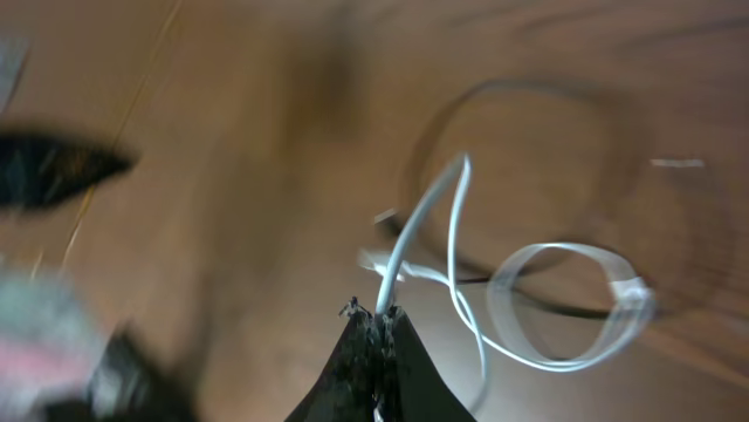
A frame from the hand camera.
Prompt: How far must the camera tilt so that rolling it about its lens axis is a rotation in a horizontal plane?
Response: 34°.

